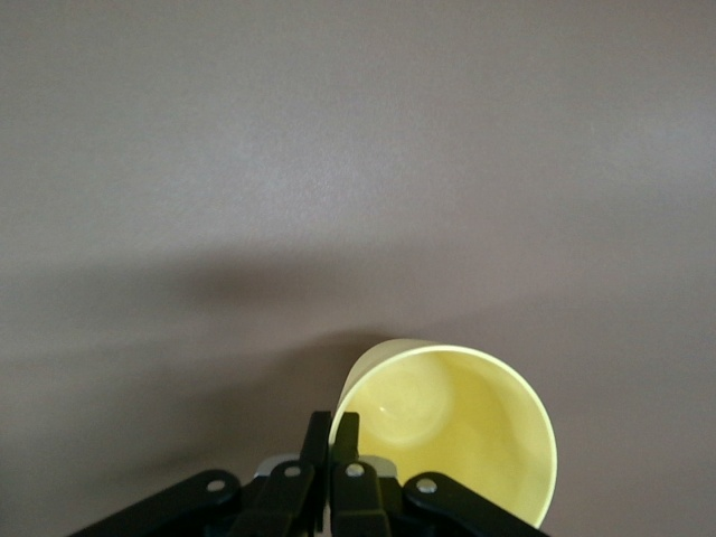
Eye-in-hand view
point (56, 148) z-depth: 196 mm
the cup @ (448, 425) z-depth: 228 mm
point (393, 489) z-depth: 116 mm
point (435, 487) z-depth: 108 mm
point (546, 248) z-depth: 254 mm
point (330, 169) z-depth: 223 mm
